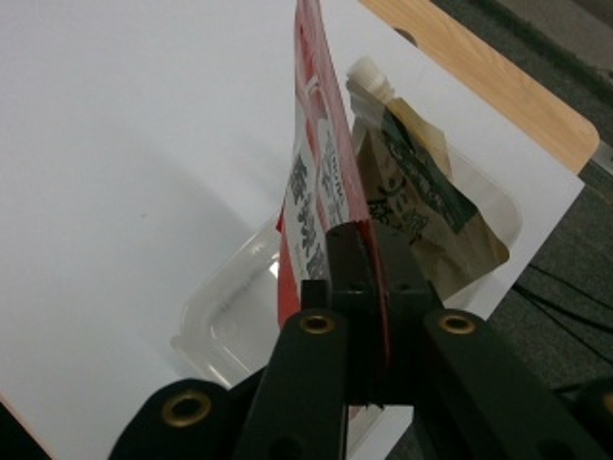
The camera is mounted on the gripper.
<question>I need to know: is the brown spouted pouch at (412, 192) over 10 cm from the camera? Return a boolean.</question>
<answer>True</answer>
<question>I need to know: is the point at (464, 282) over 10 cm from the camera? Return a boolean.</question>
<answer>True</answer>
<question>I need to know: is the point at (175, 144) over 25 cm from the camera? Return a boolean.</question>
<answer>True</answer>
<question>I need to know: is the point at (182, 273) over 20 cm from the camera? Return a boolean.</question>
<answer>True</answer>
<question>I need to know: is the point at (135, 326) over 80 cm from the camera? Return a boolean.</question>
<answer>False</answer>
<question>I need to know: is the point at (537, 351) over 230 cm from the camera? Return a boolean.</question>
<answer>False</answer>
